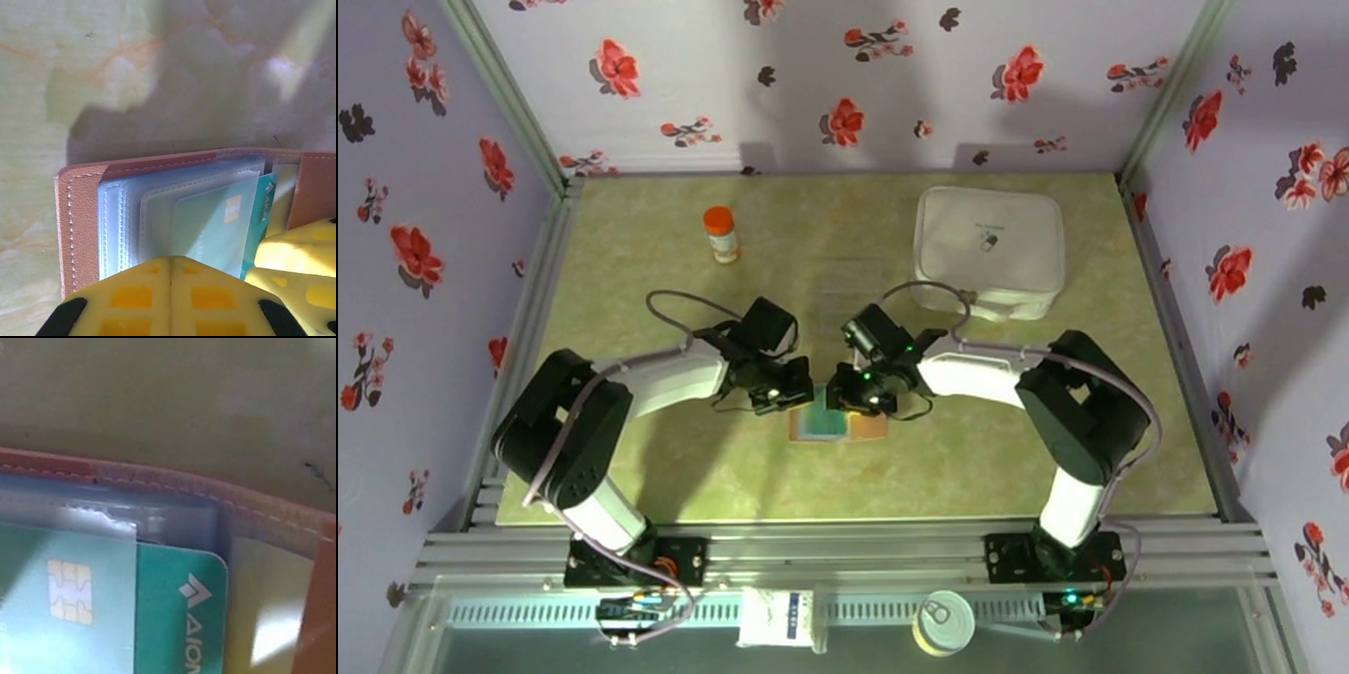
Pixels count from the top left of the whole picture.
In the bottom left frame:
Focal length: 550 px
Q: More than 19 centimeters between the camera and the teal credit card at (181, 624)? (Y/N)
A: N
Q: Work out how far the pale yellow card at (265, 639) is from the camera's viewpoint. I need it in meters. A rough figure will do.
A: Depth: 0.09 meters.
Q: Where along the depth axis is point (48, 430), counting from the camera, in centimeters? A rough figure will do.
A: It's roughly 10 centimeters from the lens.
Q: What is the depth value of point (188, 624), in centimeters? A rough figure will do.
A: Somewhere near 9 centimeters.
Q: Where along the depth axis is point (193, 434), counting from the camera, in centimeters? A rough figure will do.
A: Somewhere near 9 centimeters.
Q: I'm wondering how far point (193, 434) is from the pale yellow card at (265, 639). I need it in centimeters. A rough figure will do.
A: It comes to 4 centimeters.
